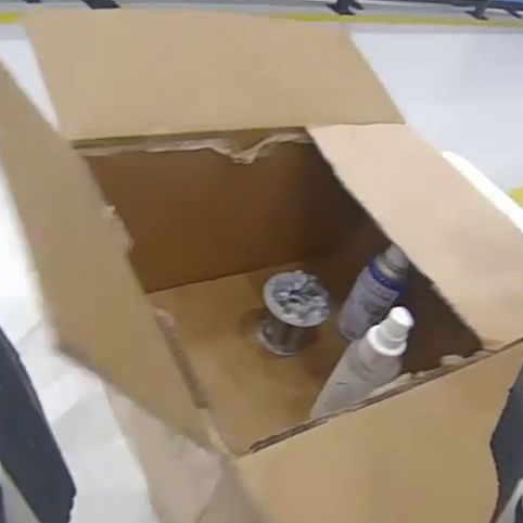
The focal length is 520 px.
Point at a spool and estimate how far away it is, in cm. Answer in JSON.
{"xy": [297, 301], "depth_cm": 43.3}
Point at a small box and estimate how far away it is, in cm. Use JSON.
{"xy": [211, 153], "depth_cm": 38.5}
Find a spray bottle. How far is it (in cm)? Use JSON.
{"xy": [369, 365], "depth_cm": 34.4}
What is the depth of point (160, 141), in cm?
36.2
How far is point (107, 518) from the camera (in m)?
0.347
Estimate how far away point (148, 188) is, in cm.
38.2
